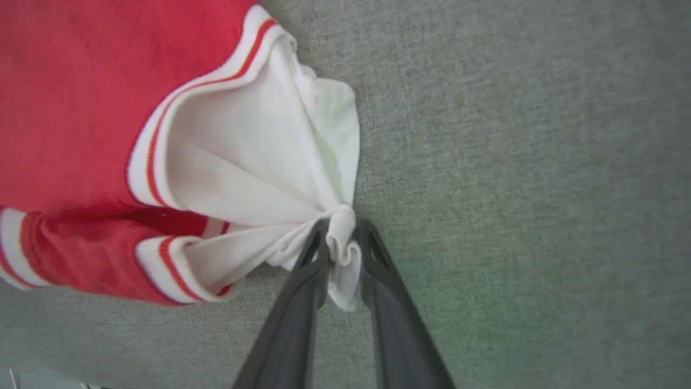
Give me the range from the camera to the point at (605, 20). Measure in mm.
85mm
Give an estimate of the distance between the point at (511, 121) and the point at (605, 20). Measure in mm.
45mm
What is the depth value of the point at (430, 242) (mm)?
106mm
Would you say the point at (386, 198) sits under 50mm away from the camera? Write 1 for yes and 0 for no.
0
